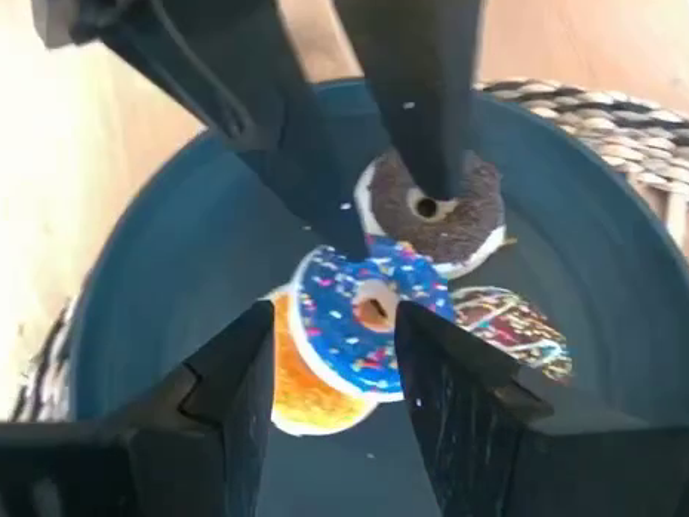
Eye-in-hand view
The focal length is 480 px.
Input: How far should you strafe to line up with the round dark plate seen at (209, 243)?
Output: Roughly 0.041 metres left for the round dark plate.
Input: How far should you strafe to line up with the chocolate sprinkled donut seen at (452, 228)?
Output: Roughly 0.042 metres right for the chocolate sprinkled donut seen at (452, 228).
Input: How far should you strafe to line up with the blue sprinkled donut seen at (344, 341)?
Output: Roughly 0.003 metres right for the blue sprinkled donut seen at (344, 341).
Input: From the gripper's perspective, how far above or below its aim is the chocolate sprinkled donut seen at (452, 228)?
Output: 0.007 metres up in the wrist view.
